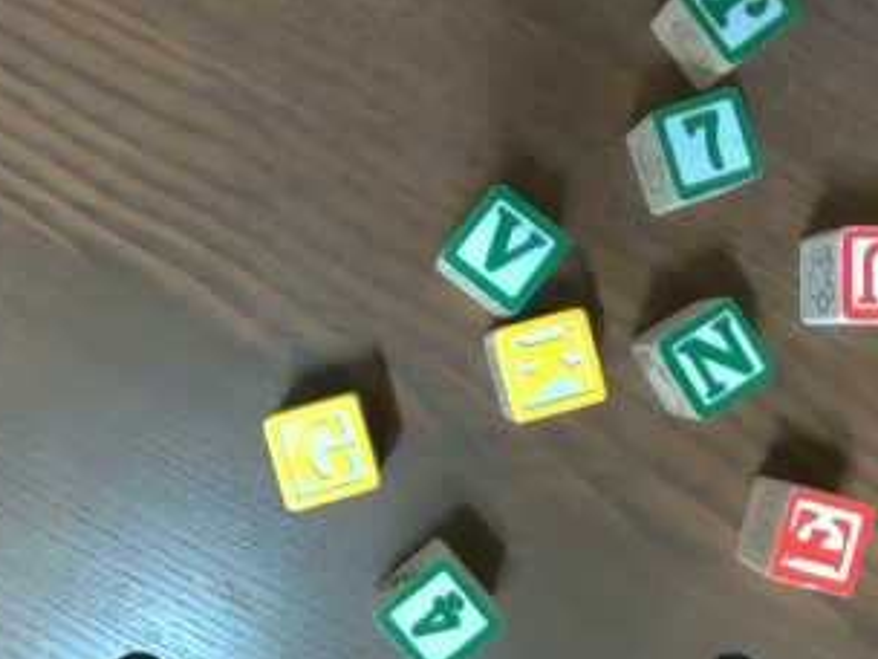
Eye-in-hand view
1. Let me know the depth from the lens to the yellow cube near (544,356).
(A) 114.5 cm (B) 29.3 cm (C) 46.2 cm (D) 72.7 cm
B
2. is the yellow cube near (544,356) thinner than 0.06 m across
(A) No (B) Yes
B
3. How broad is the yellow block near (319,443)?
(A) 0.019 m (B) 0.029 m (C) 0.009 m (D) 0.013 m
B
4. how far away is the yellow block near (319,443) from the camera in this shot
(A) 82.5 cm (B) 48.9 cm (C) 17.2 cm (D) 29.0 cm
D
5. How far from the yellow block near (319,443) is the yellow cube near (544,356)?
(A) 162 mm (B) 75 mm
B
